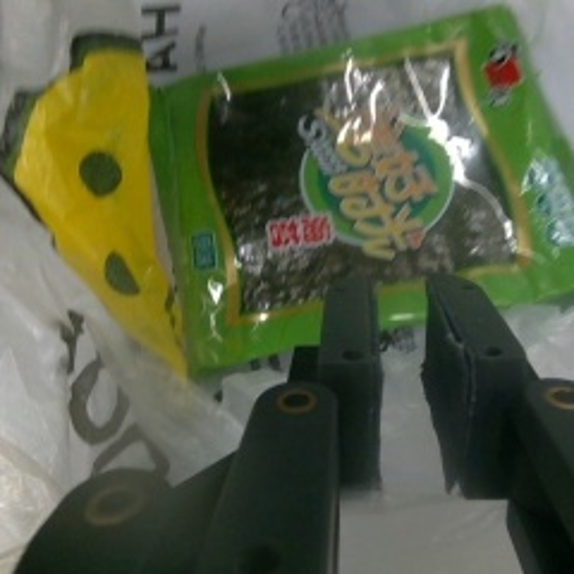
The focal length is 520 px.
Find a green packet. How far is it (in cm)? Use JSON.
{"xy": [367, 159], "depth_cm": 17.0}
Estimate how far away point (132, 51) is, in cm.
14.8
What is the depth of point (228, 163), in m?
0.169
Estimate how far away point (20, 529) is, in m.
0.151
